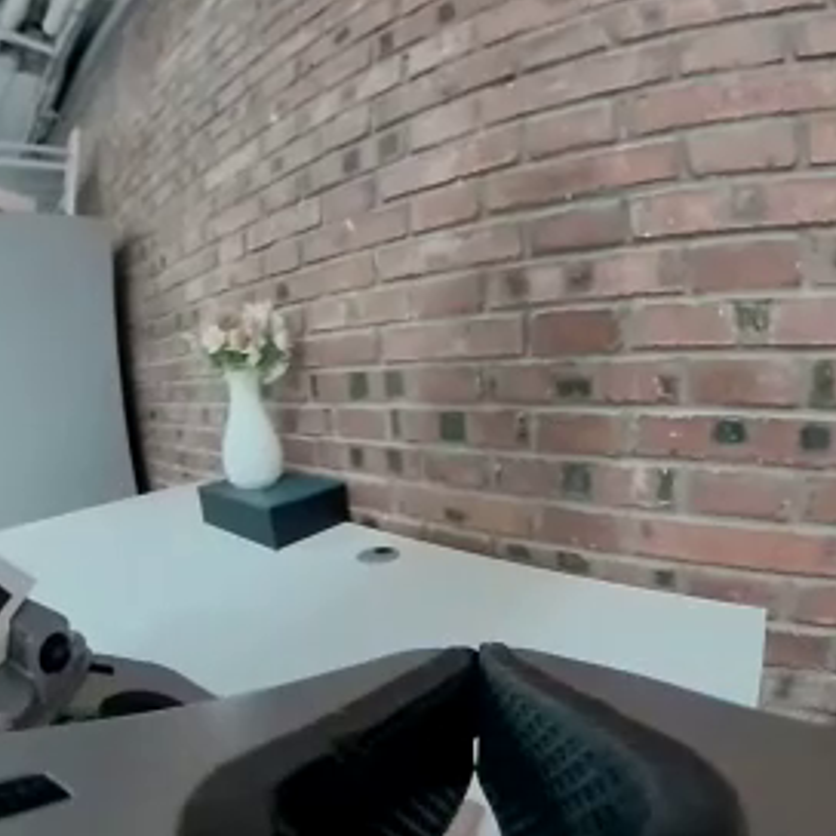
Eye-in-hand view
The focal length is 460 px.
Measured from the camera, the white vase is 76.1 centimetres away.
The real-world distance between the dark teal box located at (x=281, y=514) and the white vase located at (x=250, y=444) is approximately 15.9 centimetres.
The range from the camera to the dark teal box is 68.2 centimetres.
